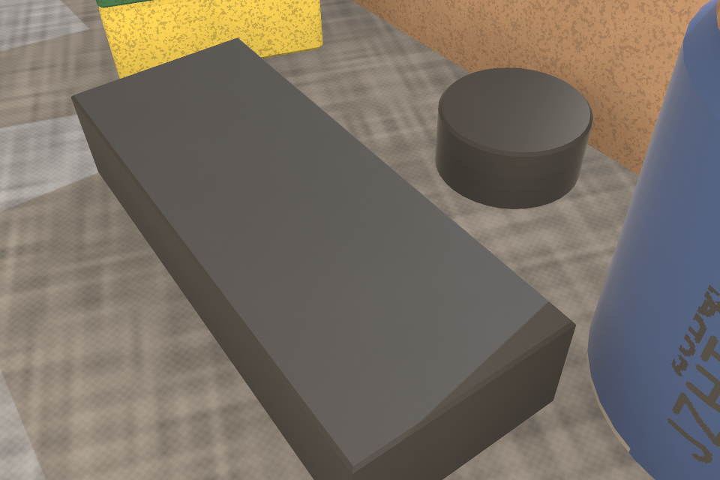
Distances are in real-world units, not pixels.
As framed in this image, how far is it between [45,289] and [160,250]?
1.46 inches

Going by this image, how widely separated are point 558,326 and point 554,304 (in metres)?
0.049

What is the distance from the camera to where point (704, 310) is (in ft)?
0.421

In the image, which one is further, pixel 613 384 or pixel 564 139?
pixel 564 139

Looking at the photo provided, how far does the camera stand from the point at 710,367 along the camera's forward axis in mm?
133

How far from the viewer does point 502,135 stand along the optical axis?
225mm

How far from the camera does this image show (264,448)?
177 mm

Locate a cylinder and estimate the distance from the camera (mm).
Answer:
[511,137], 224 mm

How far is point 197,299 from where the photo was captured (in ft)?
0.644

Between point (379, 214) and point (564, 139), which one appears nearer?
point (379, 214)

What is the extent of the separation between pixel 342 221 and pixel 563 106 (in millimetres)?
96

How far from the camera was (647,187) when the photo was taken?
14.2 cm

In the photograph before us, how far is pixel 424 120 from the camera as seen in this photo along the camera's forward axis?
0.892 ft

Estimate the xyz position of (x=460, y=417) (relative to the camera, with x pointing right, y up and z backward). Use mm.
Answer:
(22, -38, -153)

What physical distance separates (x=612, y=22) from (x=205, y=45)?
158 mm

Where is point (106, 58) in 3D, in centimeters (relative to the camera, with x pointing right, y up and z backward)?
(-11.0, 7.9, -31.0)

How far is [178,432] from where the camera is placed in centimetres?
18.0

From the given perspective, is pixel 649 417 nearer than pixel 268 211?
Yes
